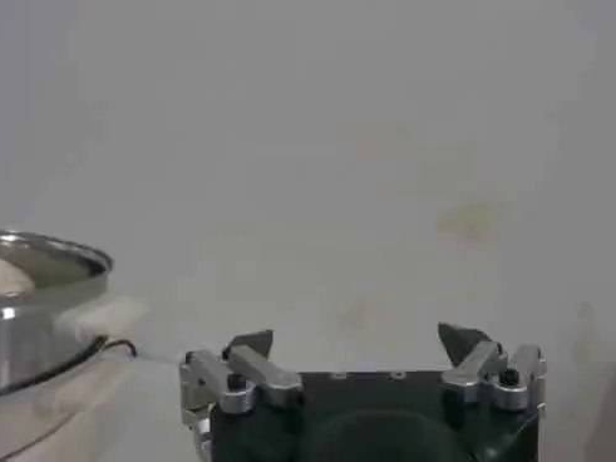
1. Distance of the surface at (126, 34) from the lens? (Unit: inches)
27.0
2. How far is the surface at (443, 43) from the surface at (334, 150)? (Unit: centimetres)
22.8
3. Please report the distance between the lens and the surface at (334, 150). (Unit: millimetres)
644
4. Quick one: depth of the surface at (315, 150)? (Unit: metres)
0.650
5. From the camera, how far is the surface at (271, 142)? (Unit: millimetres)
664
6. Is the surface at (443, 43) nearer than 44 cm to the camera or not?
No
